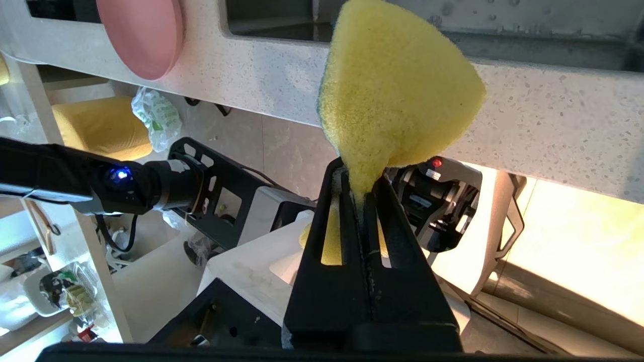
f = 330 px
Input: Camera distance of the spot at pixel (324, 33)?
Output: approx. 570mm
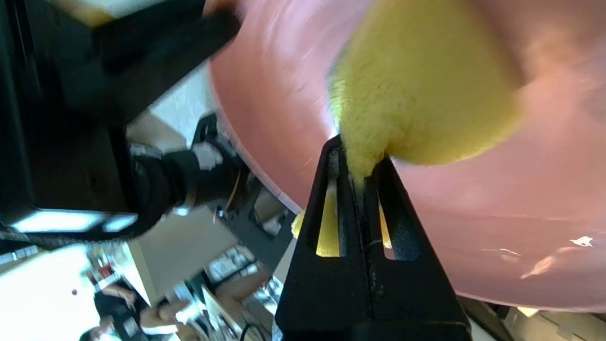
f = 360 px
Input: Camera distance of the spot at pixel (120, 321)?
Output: approx. 3163mm
